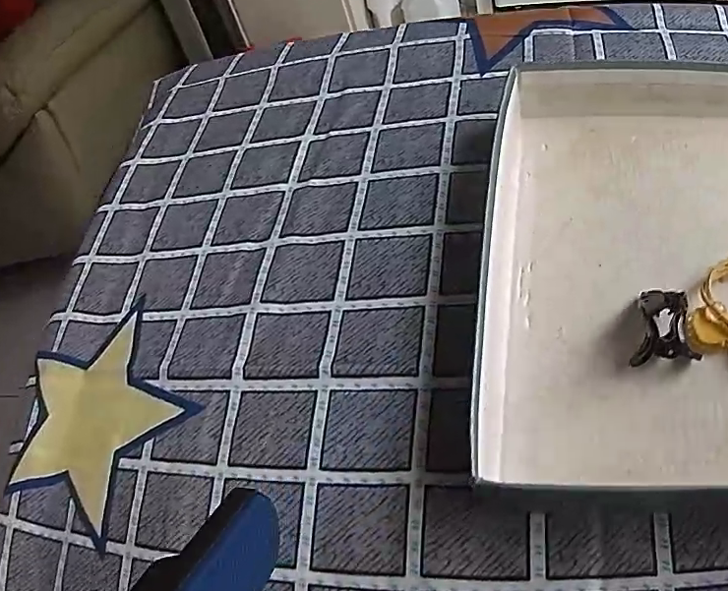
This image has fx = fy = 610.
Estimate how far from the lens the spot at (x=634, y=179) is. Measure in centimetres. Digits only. 26.0
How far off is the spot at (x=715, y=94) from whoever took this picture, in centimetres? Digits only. 25.9
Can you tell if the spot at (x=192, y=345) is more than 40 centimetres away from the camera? no
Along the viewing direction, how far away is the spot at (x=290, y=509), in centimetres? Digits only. 22.5
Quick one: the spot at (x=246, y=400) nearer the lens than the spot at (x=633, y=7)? yes
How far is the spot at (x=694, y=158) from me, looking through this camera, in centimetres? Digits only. 25.7
